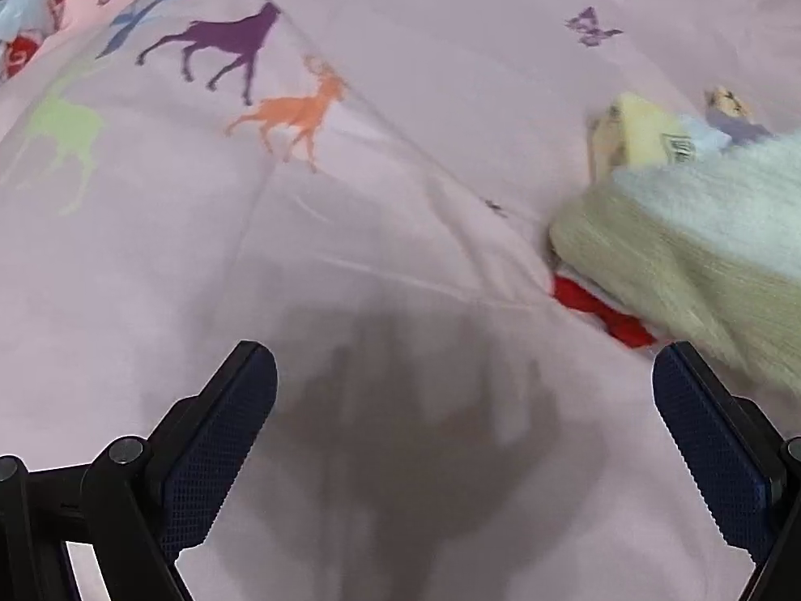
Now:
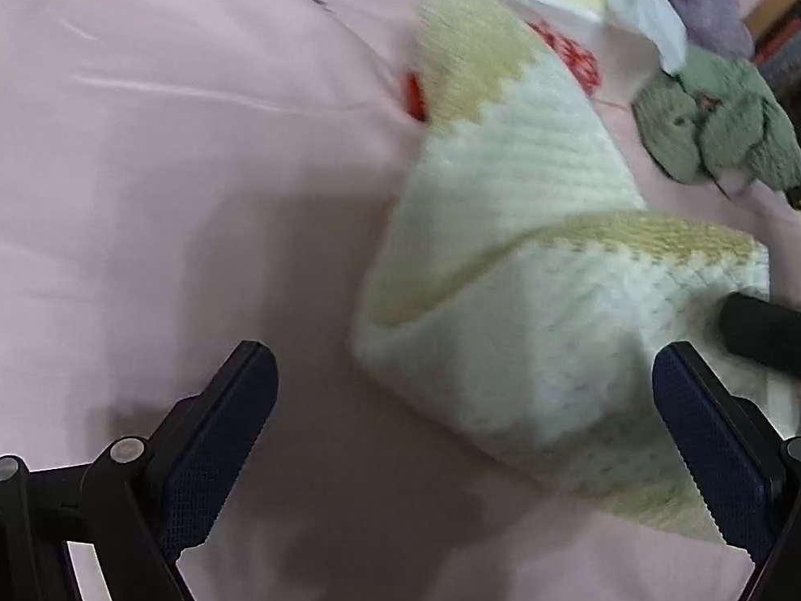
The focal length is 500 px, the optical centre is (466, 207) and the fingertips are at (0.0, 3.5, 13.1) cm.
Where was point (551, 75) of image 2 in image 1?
[685, 294]
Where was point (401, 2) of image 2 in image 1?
[552, 207]
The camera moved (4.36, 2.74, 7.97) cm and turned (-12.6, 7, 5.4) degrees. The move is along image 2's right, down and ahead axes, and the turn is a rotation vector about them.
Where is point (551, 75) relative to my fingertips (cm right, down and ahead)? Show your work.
Match in image 1: (685, 294)
Lens distortion: too large to triangulate
Estimated depth ≈ 14.7 cm
Right of the camera ≈ 2.6 cm
Down from the camera ≈ -4.0 cm
From the fingertips = (right, down, depth) − fingertips = (2.6, -4.0, 14.7) − (0.0, 3.5, 13.1) = (2.6, -7.5, 1.6) cm
Between the fingers? no
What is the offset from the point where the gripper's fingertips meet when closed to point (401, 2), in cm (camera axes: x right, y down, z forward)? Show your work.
Match in image 1: (552, 207)
Lens distortion: too large to triangulate
Estimated depth ≈ 22.1 cm
Right of the camera ≈ -3.1 cm
Down from the camera ≈ -9.7 cm
From the fingertips = (right, down, depth) − fingertips = (-3.1, -9.7, 22.1) − (0.0, 3.5, 13.1) = (-3.1, -13.2, 9.0) cm
Between the fingers? no
